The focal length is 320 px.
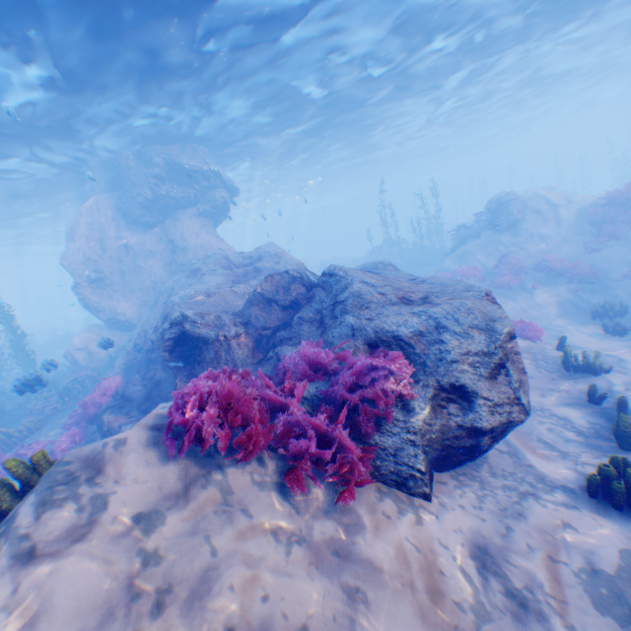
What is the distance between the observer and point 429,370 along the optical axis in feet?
16.6

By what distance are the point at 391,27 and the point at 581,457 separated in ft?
56.1

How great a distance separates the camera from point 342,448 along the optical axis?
4020 millimetres

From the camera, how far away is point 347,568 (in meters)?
2.99

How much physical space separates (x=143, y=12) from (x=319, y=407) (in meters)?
13.0

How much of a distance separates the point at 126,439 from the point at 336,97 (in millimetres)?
21717

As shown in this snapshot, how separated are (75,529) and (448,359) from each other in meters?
4.84

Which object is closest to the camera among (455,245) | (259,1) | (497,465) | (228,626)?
(228,626)

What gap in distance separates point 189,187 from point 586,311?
71.9ft

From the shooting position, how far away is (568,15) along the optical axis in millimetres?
16547

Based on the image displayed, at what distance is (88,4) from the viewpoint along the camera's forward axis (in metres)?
8.96

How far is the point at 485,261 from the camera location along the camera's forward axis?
18.7 metres

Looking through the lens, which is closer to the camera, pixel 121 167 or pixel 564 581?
pixel 564 581

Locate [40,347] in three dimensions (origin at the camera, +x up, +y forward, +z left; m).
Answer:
(-2.90, 28.56, 24.86)

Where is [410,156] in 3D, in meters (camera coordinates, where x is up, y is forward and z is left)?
(22.19, 43.97, -13.26)

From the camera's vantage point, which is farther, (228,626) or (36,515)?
(36,515)

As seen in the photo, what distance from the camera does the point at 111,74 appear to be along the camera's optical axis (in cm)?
1206

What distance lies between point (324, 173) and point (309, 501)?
41.9 meters

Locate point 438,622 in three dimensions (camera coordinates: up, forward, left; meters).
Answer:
(-2.68, 2.75, -1.07)

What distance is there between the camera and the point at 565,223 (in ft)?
56.8

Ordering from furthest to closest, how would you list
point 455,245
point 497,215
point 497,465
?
point 455,245 → point 497,215 → point 497,465

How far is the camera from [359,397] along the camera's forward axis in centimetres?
453

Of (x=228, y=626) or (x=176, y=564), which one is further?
(x=176, y=564)
